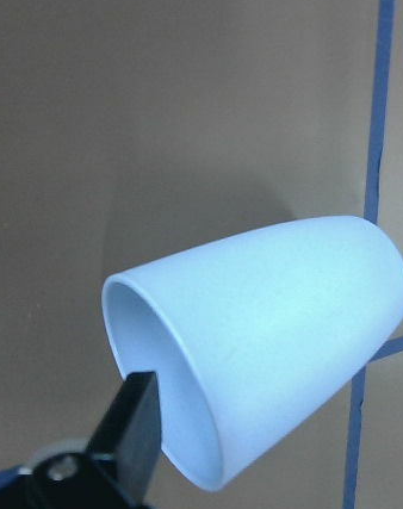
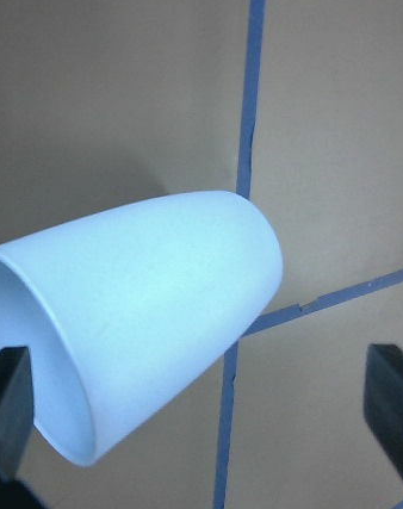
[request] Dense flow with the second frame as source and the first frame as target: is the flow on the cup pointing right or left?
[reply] right
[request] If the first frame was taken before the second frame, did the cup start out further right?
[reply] yes
